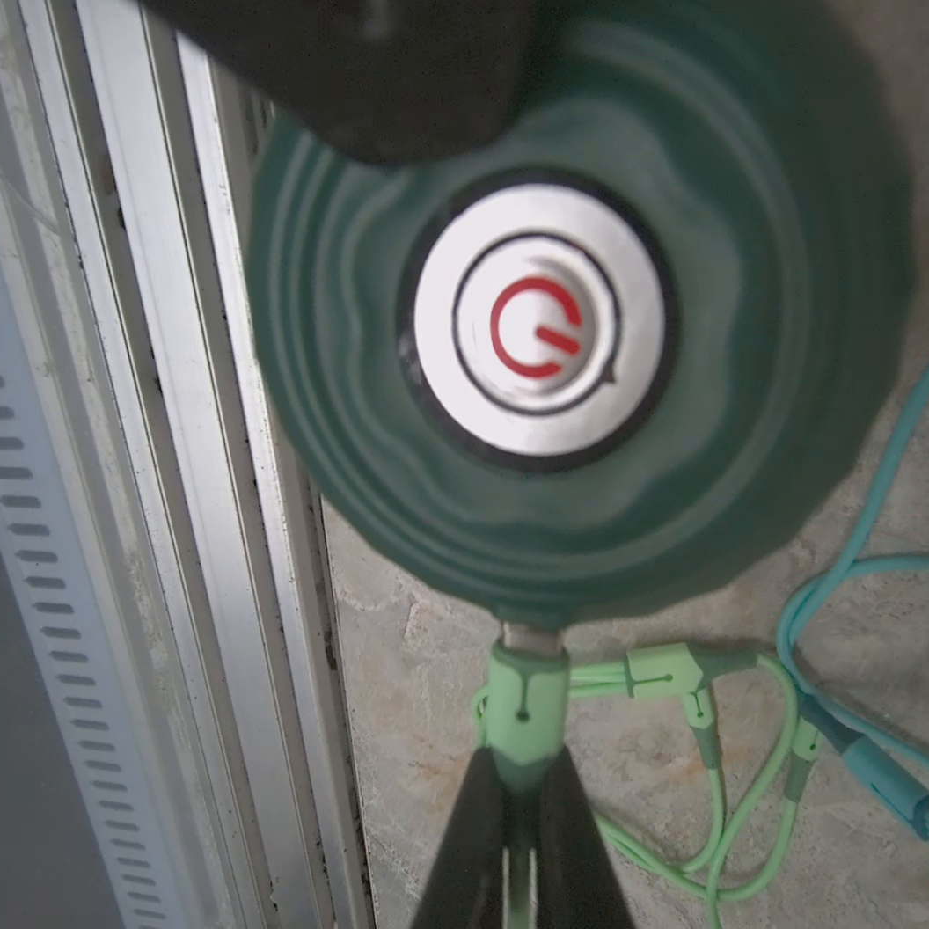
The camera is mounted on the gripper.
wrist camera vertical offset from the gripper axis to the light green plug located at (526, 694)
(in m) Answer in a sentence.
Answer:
For the arm to point straight at the light green plug located at (526, 694), its up/down shift in the gripper's own frame is 0.022 m up.
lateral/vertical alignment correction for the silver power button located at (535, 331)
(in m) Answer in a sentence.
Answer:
Along its own axes, the gripper should go toward the silver power button located at (535, 331) by 0.001 m right and 0.069 m up.
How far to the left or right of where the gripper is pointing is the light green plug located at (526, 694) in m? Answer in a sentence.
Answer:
The TCP must translate sideways to align with the light green plug located at (526, 694), by 0.001 m right.
